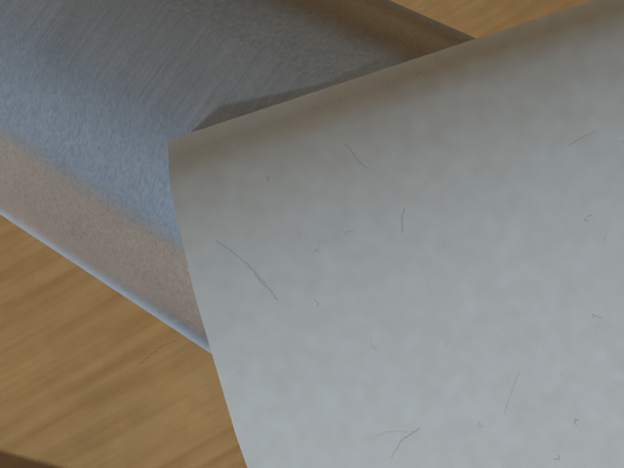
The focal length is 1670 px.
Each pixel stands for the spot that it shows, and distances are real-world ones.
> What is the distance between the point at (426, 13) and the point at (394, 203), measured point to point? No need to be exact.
56 cm
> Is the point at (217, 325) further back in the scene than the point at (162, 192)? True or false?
false
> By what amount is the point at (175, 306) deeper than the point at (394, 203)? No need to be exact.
5 cm
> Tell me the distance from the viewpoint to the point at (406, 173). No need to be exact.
23 cm
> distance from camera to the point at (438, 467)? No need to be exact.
22 cm
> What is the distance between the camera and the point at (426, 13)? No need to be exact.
77 cm
